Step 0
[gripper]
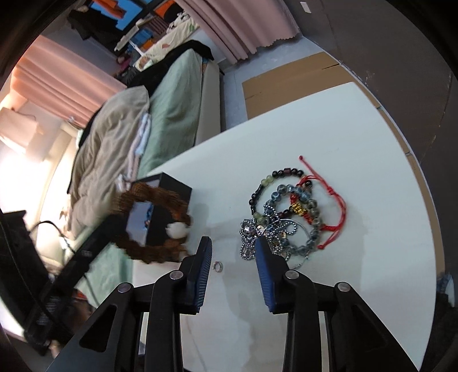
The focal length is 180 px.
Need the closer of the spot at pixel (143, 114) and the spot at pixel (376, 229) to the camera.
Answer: The spot at pixel (376, 229)
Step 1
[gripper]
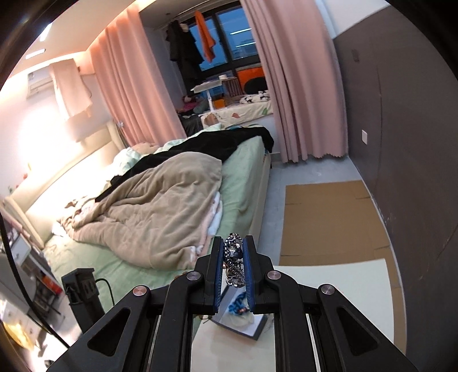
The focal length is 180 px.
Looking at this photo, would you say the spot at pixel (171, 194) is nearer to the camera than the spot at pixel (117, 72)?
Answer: Yes
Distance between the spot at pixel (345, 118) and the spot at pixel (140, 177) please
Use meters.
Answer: 1.682 m
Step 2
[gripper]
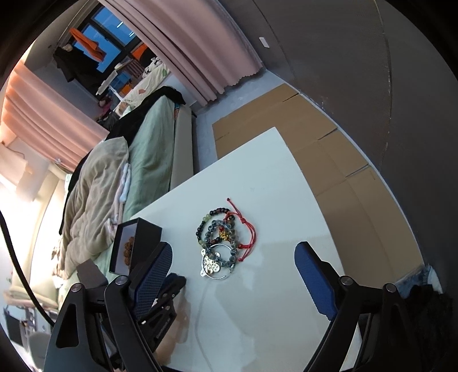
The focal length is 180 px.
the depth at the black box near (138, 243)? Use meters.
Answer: 0.279 m
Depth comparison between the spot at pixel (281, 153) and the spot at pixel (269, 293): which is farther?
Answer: The spot at pixel (281, 153)
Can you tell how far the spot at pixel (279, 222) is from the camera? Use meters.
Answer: 0.211 m
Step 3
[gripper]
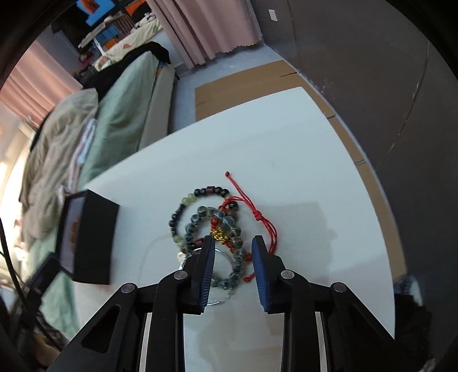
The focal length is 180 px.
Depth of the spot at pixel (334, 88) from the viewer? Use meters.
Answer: 0.558 m
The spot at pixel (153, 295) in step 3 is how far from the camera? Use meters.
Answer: 0.069 m
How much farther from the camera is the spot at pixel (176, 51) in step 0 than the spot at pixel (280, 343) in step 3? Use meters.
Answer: 0.735 m
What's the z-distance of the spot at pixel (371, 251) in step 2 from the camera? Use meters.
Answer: 0.428 m
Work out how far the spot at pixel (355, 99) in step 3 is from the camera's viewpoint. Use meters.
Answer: 0.454 m
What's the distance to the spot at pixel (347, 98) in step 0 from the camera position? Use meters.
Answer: 0.163 m
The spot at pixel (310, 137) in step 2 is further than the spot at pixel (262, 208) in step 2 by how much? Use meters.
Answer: 0.539 m
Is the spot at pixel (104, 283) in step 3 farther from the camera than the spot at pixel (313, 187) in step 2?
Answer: No
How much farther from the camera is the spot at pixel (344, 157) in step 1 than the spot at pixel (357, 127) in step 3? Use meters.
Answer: 0.969 m
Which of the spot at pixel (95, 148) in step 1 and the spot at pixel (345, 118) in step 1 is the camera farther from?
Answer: The spot at pixel (95, 148) in step 1
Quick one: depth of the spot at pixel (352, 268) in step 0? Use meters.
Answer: 0.116 m
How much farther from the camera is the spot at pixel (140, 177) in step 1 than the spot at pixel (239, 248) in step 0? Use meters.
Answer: 0.624 m
